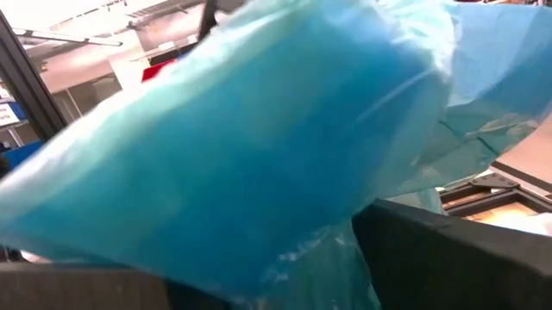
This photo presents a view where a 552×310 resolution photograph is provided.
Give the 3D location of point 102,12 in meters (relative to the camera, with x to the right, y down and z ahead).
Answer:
(-2.575, -2.144, 4.059)

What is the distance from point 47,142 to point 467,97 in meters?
0.547

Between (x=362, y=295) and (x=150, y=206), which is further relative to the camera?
(x=362, y=295)

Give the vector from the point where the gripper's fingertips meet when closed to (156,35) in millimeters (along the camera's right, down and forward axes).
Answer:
(-1885, -1921, 4194)

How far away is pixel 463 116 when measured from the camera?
0.076 metres

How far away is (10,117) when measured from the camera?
11.196ft

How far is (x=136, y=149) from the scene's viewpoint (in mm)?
54

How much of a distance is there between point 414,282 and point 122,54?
16.431 ft

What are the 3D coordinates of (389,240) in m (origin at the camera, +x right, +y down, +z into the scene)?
(0.029, 0.022, 0.072)

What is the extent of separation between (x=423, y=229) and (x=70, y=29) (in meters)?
5.234

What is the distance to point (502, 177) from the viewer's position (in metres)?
0.561

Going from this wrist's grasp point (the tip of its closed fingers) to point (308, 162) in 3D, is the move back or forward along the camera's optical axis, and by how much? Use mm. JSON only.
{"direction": "back", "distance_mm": 49}

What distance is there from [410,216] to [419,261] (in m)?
0.012

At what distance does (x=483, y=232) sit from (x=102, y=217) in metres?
0.076

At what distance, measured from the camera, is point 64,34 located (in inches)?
153.62

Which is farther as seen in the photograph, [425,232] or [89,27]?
[89,27]

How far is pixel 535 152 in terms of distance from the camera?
6.528 feet

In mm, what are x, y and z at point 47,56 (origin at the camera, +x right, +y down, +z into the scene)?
(-3217, -1426, 3868)

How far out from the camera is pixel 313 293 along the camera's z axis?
3.02 inches

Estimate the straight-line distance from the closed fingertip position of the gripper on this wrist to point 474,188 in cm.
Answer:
60.7

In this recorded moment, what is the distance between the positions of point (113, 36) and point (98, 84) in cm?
75.4

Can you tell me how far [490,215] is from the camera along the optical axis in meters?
0.503

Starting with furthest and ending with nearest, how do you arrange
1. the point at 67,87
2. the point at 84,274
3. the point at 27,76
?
the point at 67,87
the point at 27,76
the point at 84,274

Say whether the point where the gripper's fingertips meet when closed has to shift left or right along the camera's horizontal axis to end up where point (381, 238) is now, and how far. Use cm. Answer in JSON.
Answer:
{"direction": "right", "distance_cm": 1.8}

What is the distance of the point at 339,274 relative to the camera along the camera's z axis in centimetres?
8.1

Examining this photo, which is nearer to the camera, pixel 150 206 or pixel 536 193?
pixel 150 206

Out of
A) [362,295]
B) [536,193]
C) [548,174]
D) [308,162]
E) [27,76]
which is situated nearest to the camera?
[308,162]
